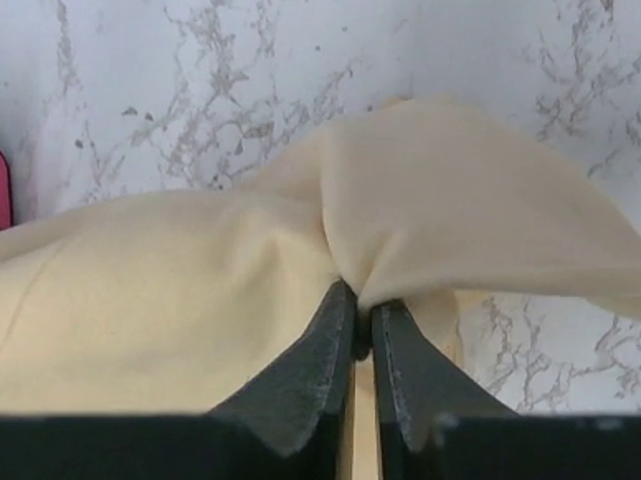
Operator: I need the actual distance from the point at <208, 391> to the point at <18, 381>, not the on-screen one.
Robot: About 2.1 inches, straight-line.
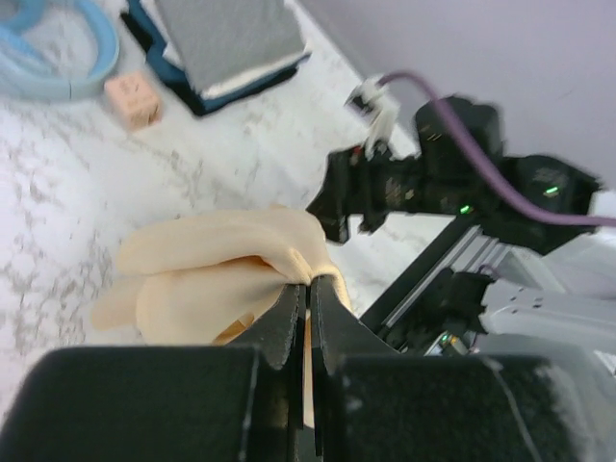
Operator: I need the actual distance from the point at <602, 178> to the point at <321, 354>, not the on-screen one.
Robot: About 29.0 inches, straight-line.
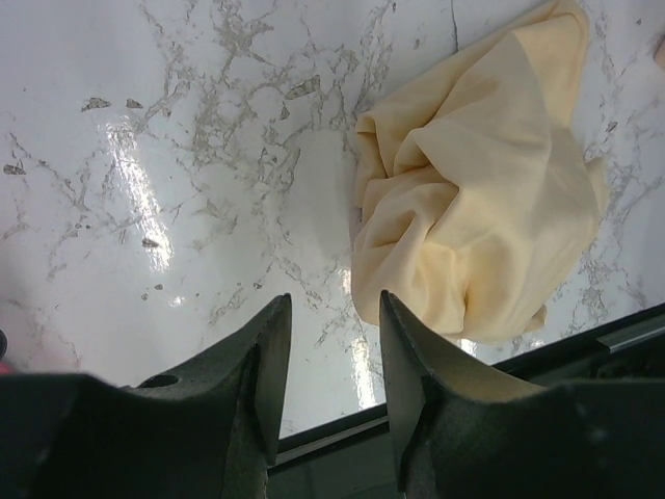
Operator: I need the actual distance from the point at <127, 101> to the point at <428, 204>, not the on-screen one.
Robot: About 7.5 inches, straight-line.
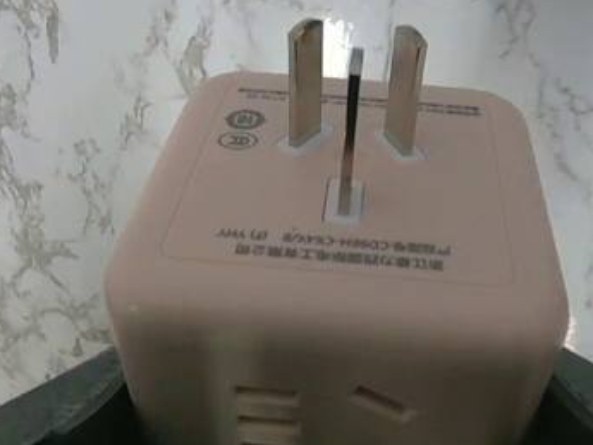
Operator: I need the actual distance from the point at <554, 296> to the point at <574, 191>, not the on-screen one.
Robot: About 6.2 inches, straight-line.
